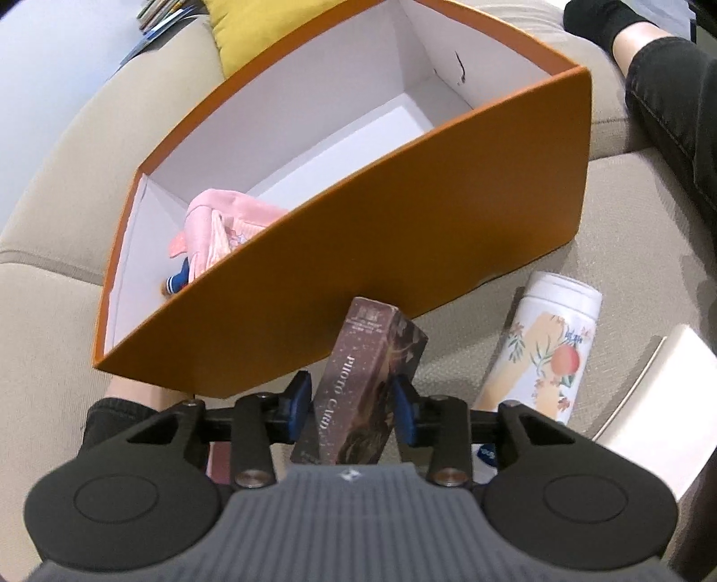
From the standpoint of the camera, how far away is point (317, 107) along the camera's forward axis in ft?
0.884

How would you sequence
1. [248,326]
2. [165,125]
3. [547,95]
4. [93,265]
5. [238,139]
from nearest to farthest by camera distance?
1. [547,95]
2. [248,326]
3. [238,139]
4. [93,265]
5. [165,125]

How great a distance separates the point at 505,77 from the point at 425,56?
14.1 cm

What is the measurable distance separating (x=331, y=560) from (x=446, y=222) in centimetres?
11.8

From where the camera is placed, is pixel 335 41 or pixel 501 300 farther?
pixel 335 41

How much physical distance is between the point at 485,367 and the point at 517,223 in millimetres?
81

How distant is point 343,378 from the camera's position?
0.417 ft

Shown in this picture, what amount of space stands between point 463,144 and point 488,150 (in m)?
0.010

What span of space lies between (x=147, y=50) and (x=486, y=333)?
87.7 centimetres

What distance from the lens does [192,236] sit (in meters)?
0.201

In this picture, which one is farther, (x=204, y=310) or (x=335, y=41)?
(x=335, y=41)

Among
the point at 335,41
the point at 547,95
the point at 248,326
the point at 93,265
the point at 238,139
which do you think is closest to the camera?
the point at 547,95

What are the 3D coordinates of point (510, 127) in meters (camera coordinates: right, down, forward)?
(0.051, -0.057, 0.089)

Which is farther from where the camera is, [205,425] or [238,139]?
[238,139]

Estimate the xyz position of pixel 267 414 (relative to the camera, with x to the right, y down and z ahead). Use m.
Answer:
(-0.025, 0.033, 0.093)

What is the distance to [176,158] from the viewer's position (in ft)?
0.883

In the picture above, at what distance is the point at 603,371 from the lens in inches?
5.45

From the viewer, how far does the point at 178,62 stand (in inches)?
20.37

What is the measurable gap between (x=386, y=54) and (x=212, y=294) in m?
0.252

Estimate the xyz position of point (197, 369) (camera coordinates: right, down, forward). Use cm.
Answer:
(-9.7, 4.1, 19.3)

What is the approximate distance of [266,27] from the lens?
0.488 m

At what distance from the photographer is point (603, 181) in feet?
0.565

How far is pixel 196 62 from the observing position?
545 millimetres
